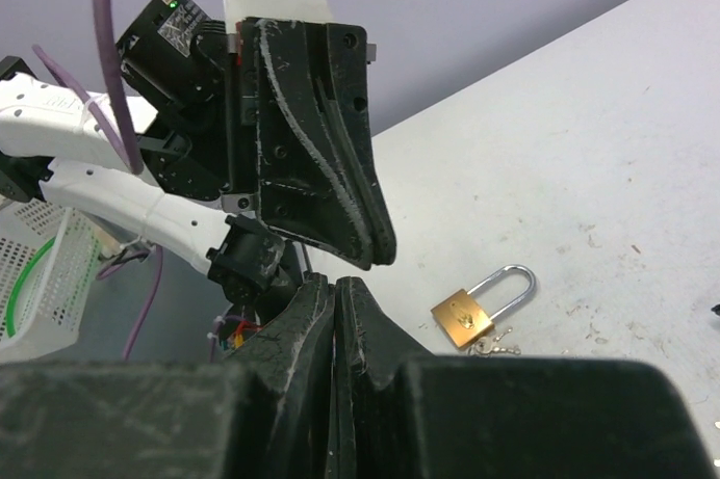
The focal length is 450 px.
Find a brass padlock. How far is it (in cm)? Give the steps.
Pixel: (464, 320)
Edge pixels: (445, 330), (531, 271)
Span in pixels = √((531 - 445)² + (330 - 271)²) = 104 px
Real span ≈ 11.8 cm
Depth = focal length × real span / span in pixels = 450 × 11.8 / 104 = 51.1 cm
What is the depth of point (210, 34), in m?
0.270
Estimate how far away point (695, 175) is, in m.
0.492
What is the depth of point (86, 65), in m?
0.618
